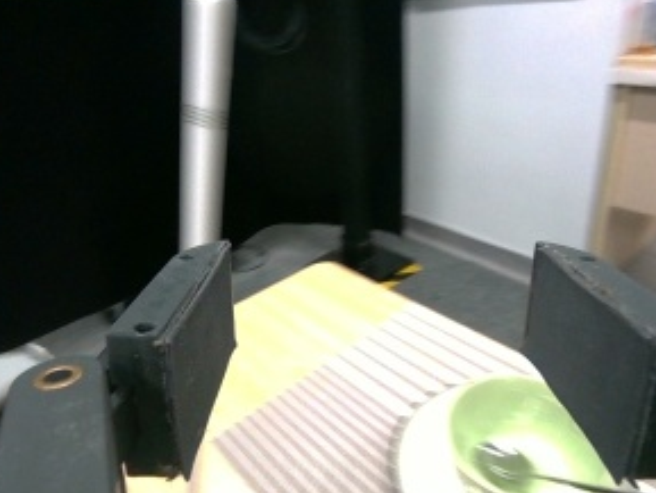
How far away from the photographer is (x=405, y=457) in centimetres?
40.8

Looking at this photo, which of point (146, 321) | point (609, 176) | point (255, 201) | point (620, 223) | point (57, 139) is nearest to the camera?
point (146, 321)

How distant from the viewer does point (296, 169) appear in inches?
71.73

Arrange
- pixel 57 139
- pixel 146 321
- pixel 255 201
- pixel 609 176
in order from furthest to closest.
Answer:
pixel 255 201, pixel 609 176, pixel 57 139, pixel 146 321

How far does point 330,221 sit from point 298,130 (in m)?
0.38

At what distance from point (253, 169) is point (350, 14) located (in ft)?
1.94

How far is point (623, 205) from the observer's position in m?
1.40

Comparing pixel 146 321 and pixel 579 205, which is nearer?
pixel 146 321

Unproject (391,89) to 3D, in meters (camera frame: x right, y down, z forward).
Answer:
(0.199, -0.489, 1.528)

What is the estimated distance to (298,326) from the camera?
2.033 ft

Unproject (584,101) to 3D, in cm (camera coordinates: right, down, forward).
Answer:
(70.9, -40.2, 133.9)

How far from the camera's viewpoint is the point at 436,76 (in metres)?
1.69

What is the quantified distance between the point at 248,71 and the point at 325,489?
1370mm

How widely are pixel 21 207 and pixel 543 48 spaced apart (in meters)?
1.48

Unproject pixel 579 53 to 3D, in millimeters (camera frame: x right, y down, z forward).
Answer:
(678, -519, 1301)

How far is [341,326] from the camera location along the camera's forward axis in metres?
0.61

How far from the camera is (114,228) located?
147.8 cm

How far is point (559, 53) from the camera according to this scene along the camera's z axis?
1.34 m

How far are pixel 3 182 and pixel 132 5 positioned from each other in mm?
554

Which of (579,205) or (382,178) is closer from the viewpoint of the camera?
(579,205)

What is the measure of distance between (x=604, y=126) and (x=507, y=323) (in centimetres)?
62.3

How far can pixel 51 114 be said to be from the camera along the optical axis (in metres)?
1.25

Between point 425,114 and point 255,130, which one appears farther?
point 425,114
